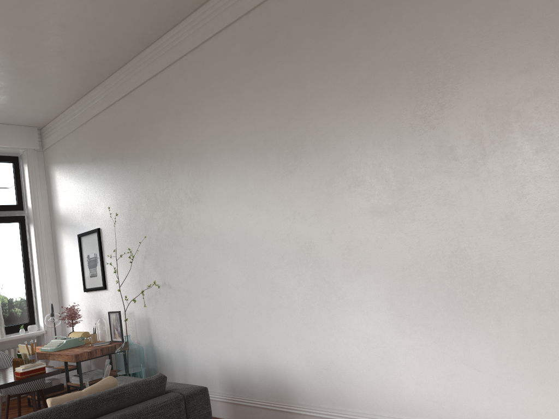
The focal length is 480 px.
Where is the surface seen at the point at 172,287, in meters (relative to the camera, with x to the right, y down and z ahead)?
(-1.16, 0.74, 5.28)

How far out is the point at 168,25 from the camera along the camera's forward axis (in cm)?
499

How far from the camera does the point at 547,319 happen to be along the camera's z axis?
272cm

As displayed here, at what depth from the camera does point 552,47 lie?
2.65 meters

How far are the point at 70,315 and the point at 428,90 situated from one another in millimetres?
5493

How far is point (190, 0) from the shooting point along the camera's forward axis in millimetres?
4582

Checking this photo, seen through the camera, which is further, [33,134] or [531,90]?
[33,134]

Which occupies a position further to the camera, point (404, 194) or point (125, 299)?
point (125, 299)

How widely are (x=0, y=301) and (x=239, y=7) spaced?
558 cm

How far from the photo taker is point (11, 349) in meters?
6.96

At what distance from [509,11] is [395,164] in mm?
1118

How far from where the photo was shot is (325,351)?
3840mm

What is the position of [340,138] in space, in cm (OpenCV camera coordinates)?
(46, -61, 365)

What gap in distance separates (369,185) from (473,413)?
1631mm

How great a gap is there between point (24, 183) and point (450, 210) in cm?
677

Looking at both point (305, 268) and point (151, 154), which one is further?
point (151, 154)

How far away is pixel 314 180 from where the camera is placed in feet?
12.6

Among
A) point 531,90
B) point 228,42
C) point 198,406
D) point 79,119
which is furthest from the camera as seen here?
point 79,119

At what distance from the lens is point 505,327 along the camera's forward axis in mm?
2880

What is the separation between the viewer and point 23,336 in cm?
696

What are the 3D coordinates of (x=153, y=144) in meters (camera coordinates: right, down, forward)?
(-1.41, -0.85, 5.43)

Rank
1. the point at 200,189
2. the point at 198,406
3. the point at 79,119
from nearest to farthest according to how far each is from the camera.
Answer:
the point at 198,406 < the point at 200,189 < the point at 79,119

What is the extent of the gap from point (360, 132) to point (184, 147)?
2.18 m
